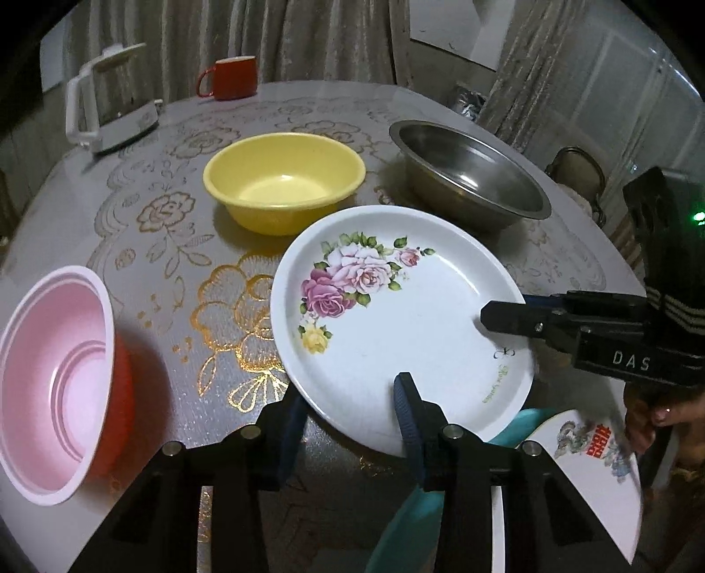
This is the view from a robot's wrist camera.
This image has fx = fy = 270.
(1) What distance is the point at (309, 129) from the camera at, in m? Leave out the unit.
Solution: 0.300
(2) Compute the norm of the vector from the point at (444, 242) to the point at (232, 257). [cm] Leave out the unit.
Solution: 14.8
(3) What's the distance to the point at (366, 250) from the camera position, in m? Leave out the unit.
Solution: 0.175
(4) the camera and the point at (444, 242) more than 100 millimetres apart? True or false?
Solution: true
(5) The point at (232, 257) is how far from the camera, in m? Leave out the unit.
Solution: 0.169
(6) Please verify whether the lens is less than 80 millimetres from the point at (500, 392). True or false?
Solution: false
